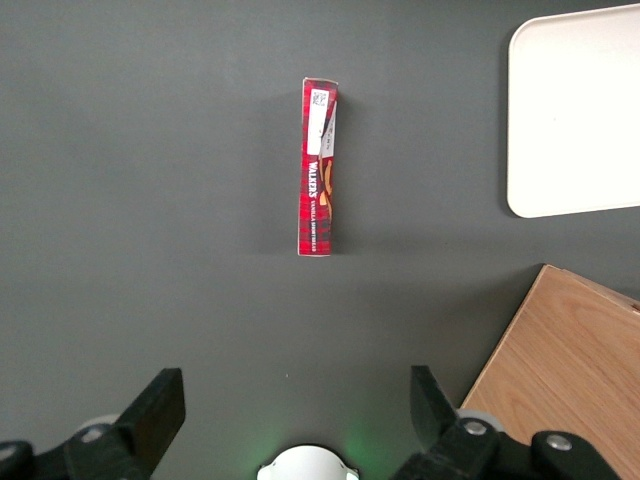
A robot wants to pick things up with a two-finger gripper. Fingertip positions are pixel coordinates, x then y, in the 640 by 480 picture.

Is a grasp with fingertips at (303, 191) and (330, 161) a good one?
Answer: No

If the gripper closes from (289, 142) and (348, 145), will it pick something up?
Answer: Yes

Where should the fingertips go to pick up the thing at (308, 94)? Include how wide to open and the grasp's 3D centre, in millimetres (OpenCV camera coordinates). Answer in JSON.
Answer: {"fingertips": [[294, 170], [339, 172]], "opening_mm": 59, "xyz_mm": [-7, -95, 500]}

